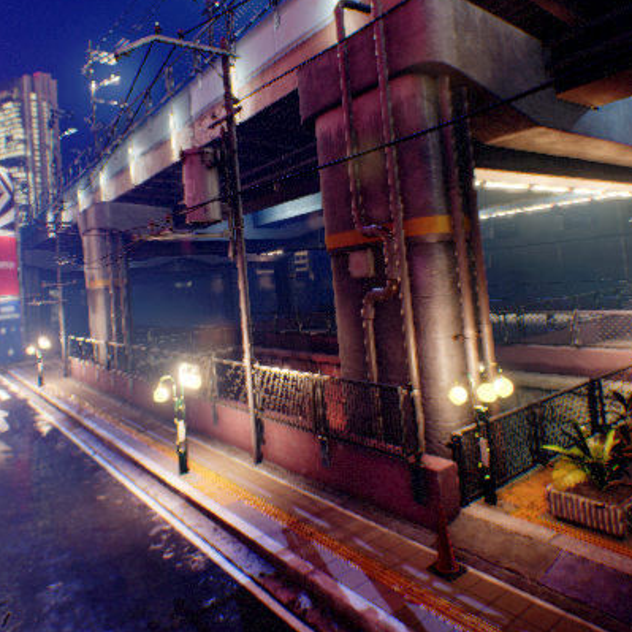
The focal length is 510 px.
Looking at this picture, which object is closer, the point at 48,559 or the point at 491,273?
the point at 48,559

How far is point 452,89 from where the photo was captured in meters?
9.85

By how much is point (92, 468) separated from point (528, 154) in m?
14.0

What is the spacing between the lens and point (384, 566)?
25.2ft

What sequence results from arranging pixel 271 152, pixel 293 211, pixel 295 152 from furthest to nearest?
pixel 293 211 → pixel 271 152 → pixel 295 152

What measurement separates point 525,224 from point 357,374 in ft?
152

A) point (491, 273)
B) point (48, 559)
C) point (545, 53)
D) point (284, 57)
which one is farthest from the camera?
point (491, 273)

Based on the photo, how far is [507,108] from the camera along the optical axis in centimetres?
1037

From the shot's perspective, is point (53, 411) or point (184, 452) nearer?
point (184, 452)

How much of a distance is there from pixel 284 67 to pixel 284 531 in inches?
453

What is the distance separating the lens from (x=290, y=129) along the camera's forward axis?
16.4 m

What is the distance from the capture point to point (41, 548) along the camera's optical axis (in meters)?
9.21

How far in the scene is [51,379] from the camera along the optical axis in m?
26.9

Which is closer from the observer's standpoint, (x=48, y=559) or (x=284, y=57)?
(x=48, y=559)

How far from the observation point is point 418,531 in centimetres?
849

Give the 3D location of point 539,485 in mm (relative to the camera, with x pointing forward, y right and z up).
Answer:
(9502, 3845, -2853)

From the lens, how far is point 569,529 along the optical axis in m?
7.97

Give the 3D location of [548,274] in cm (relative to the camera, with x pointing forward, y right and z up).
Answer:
(5092, 2264, 441)

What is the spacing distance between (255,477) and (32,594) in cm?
453

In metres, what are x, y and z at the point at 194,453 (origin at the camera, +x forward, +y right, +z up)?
(13.09, -3.10, -3.36)

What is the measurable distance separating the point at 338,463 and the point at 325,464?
12.2 inches

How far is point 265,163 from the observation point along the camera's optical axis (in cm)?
2015

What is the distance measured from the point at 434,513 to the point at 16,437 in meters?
14.2
